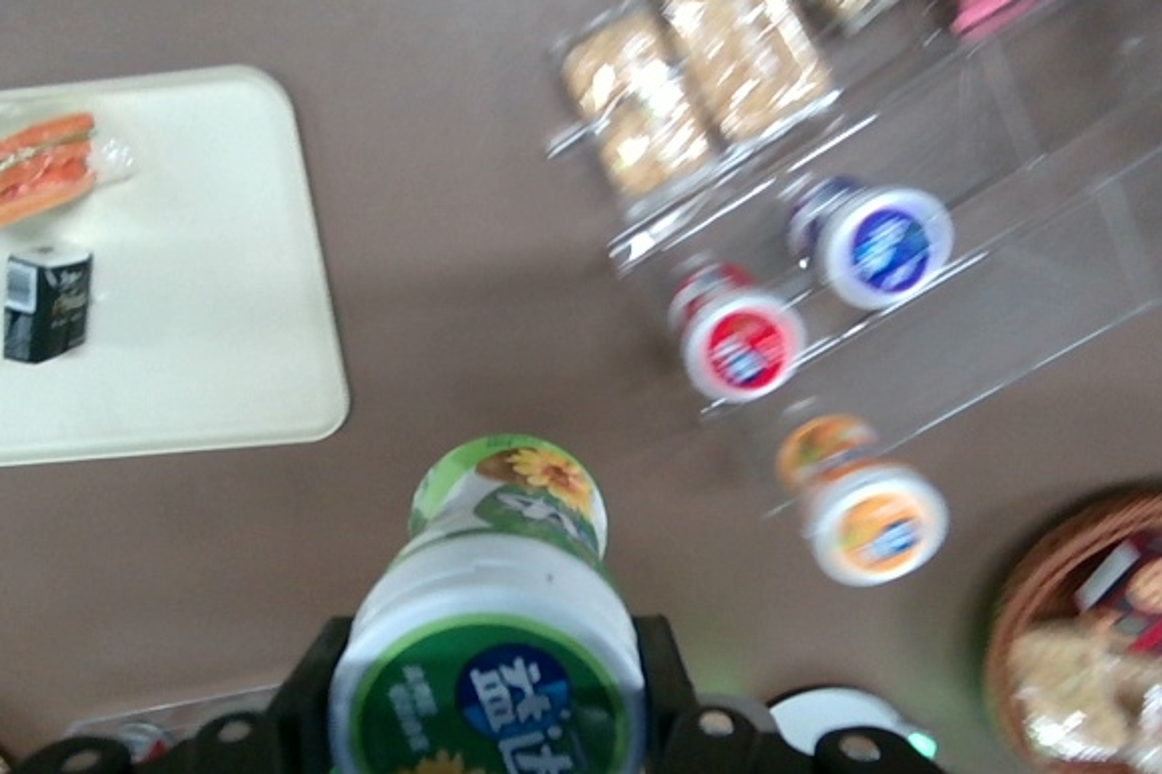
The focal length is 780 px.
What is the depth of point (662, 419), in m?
0.589
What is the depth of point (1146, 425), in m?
0.588
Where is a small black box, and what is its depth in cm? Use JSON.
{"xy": [49, 278], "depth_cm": 50.8}
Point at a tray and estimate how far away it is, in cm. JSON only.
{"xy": [210, 352], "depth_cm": 57.4}
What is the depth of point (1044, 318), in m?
0.559
